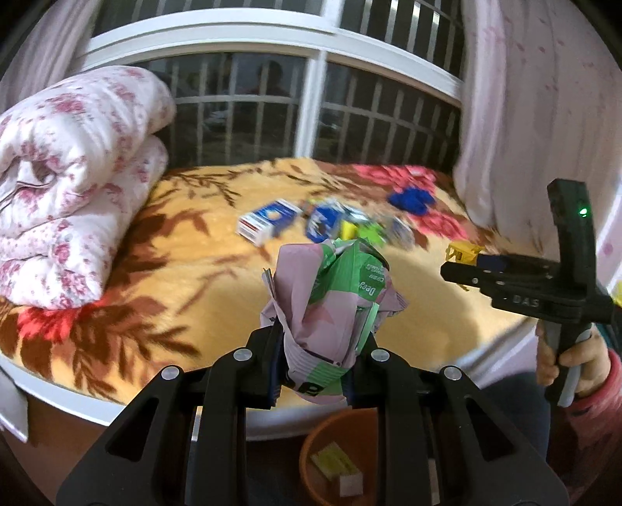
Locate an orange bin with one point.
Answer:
[338,459]

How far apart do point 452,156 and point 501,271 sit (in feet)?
3.66

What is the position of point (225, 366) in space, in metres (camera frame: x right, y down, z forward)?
(-0.029, 0.038, 0.070)

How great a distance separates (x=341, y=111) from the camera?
0.80 metres

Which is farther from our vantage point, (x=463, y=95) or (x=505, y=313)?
(x=463, y=95)

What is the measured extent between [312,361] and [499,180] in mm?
918

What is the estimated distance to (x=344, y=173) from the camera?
0.78 meters

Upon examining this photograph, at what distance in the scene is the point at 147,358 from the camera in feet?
0.59

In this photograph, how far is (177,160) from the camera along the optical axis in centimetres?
75.2

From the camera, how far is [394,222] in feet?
1.34

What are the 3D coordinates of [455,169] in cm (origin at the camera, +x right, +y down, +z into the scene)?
(52.5, -30.8, 72.8)

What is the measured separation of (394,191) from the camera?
0.73 meters

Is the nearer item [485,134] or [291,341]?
[291,341]

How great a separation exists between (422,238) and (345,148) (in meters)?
0.55

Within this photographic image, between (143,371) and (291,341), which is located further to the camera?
(143,371)

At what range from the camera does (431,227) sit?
57.6cm

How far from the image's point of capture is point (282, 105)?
2.413 ft

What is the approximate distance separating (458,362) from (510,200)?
27.05 inches
